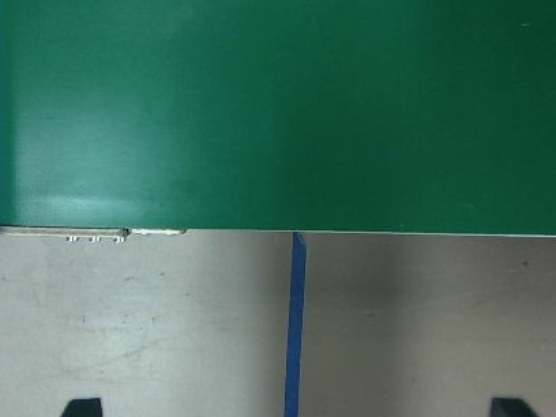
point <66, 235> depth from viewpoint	366 mm.
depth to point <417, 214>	376 mm.
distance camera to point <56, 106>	358 mm.
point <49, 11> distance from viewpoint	352 mm.
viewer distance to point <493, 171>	377 mm.
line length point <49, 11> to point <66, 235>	129 mm.
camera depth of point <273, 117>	367 mm.
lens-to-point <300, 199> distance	372 mm.
